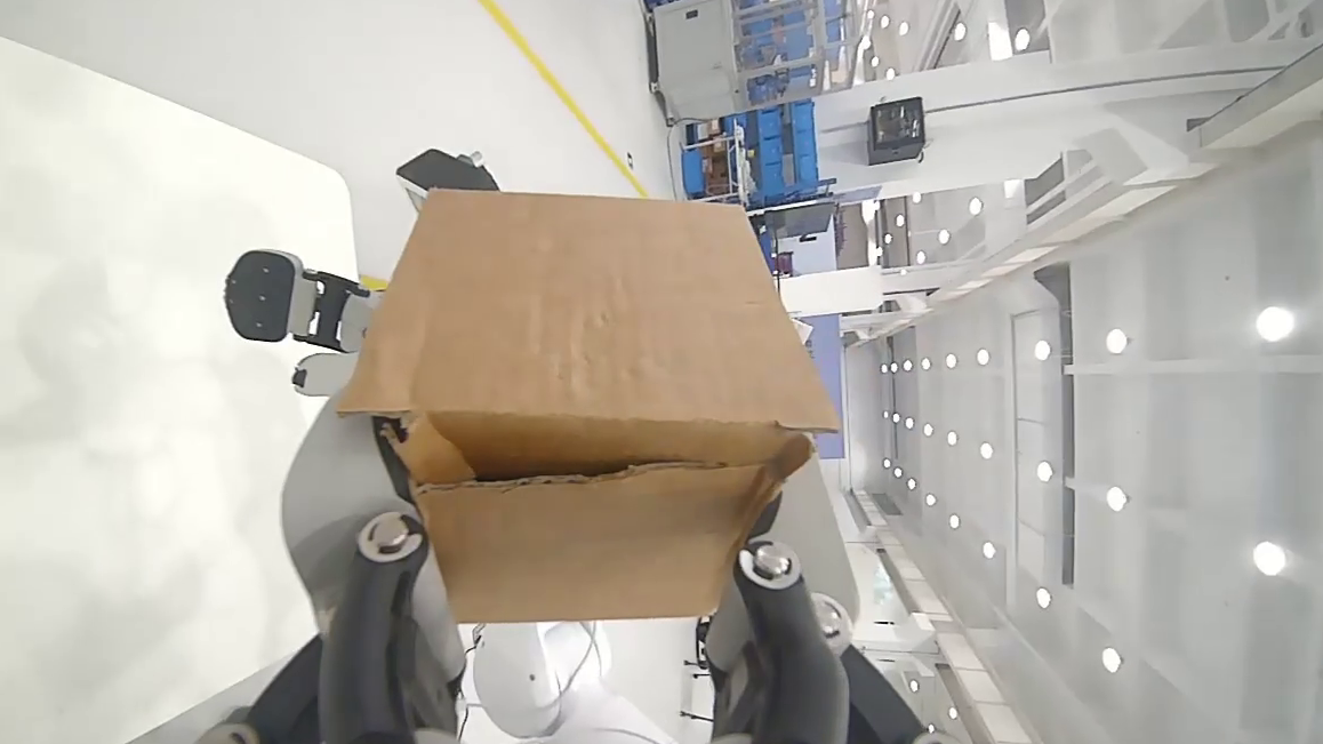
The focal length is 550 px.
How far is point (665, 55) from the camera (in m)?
5.527
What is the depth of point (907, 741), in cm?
7.4
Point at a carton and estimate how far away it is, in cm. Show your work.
Location: (578, 344)
Opposite edges: (336, 404), (834, 414)
Size in the image = √((834 − 336)² + (414 − 404)²) = 498 px
Real size ≈ 8.7 cm
Depth = focal length × real size ÷ size in the image = 550 × 8.7 ÷ 498 = 9.6 cm
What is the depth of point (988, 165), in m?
5.782
